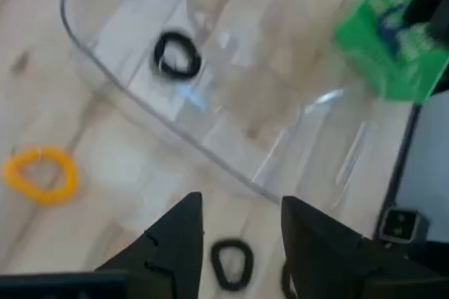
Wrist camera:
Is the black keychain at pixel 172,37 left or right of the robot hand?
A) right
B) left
B)
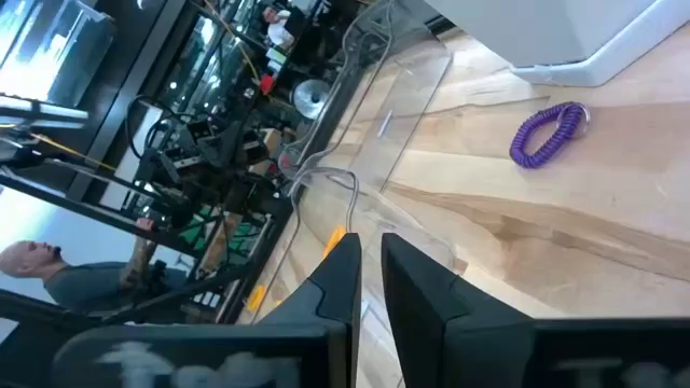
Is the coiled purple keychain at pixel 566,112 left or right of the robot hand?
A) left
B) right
B)
